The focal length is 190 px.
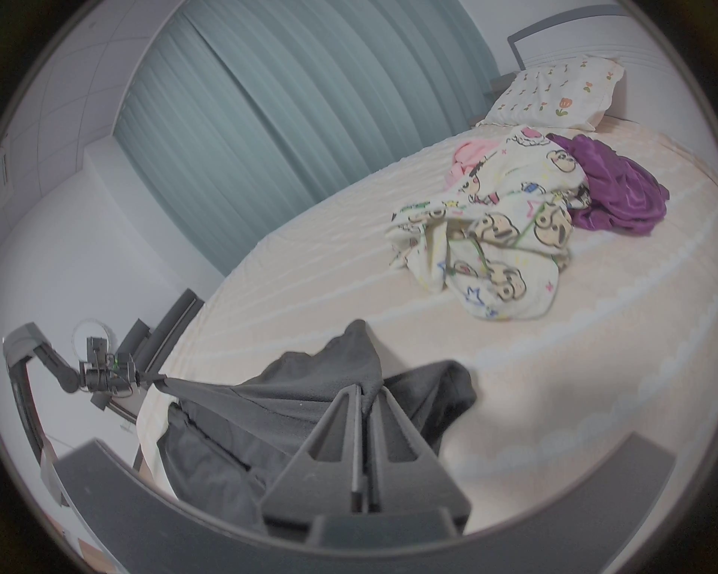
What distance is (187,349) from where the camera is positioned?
22.10 inches

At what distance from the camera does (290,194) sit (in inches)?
57.00

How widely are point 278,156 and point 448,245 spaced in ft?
5.19

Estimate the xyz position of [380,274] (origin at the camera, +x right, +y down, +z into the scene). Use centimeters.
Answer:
(3.2, -1.8, 28.2)

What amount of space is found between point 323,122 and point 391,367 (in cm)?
151.3

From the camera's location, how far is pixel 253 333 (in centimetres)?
36.3

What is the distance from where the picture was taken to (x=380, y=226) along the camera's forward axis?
0.41 m

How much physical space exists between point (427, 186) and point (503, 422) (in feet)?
1.63

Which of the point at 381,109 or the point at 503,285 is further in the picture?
the point at 381,109

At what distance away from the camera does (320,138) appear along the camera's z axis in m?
1.14

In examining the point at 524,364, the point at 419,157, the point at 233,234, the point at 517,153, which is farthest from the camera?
the point at 233,234

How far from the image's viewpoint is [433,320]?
0.18 meters

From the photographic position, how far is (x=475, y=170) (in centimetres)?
22.6

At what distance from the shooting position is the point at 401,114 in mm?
988

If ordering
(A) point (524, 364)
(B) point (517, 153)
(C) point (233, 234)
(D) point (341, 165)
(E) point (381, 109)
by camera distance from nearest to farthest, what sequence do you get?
1. (A) point (524, 364)
2. (B) point (517, 153)
3. (E) point (381, 109)
4. (D) point (341, 165)
5. (C) point (233, 234)

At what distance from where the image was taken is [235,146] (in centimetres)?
117.9

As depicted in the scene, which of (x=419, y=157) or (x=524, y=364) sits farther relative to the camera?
(x=419, y=157)

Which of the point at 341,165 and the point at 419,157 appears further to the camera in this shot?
the point at 341,165

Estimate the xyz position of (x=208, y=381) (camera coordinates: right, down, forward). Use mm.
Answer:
(-319, 202, 325)

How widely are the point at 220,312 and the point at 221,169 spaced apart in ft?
4.84

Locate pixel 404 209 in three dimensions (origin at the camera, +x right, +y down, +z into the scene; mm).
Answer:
(70, -119, 280)

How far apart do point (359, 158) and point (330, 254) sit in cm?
114.6

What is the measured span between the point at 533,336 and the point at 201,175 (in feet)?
7.43
